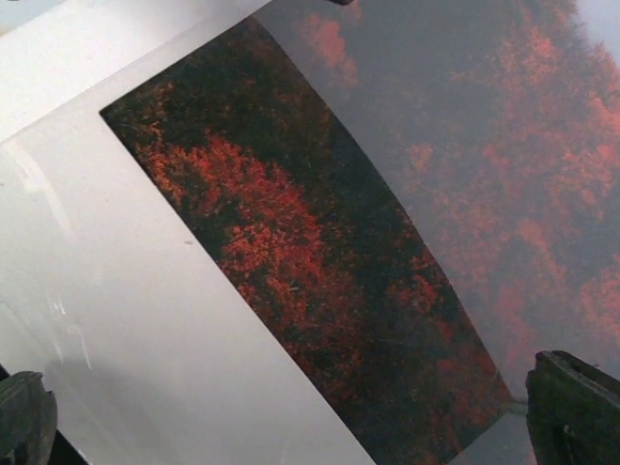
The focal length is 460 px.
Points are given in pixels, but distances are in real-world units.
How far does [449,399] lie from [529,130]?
82 millimetres

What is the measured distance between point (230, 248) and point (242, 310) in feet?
0.053

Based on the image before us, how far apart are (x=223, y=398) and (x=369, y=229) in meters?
0.058

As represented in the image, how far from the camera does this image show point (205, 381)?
111mm

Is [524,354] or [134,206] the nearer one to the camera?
[134,206]

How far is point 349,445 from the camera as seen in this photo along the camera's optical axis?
4.78 inches

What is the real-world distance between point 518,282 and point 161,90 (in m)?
0.113

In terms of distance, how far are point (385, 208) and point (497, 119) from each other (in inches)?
1.81

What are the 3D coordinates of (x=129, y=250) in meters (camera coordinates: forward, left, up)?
(0.108, 0.044, -0.004)

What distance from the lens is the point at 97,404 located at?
0.103 m

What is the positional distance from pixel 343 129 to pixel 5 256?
0.297 ft

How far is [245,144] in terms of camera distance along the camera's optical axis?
118 mm

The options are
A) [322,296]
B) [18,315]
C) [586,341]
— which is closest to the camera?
[18,315]

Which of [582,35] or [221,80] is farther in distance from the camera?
[582,35]

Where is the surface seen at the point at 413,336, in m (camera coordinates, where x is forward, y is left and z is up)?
(0.128, -0.028, -0.028)

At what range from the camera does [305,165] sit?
12.2cm

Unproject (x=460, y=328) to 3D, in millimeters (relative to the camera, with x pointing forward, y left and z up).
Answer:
(132, -41, -27)

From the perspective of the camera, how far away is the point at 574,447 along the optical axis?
3.43 inches

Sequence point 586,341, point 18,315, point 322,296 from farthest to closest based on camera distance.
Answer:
1. point 586,341
2. point 322,296
3. point 18,315

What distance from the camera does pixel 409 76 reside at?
0.134m

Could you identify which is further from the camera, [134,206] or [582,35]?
[582,35]

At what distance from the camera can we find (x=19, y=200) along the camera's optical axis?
0.101 metres

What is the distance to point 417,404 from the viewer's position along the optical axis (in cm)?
12.7
